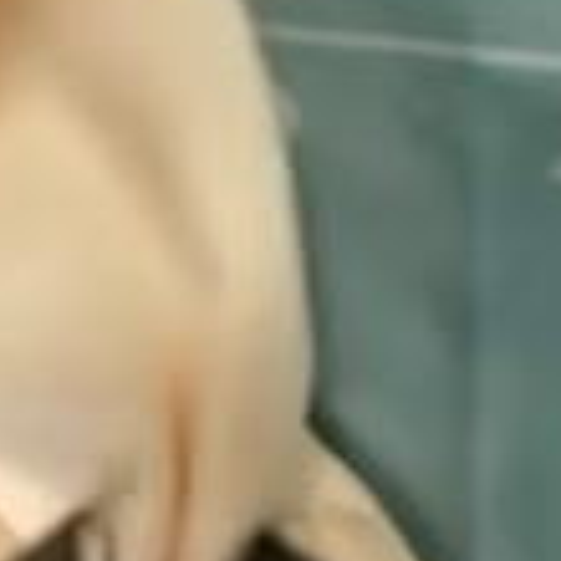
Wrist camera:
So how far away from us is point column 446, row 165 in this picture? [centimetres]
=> Looks like 14.1 cm.
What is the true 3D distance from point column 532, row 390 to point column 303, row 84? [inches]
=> ~1.9 in
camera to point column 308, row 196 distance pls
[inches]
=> Roughly 6.0 in.
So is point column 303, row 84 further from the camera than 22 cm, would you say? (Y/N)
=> N
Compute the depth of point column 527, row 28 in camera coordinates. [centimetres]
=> I'd say 12.8 cm.
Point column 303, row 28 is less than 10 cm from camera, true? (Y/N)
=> N
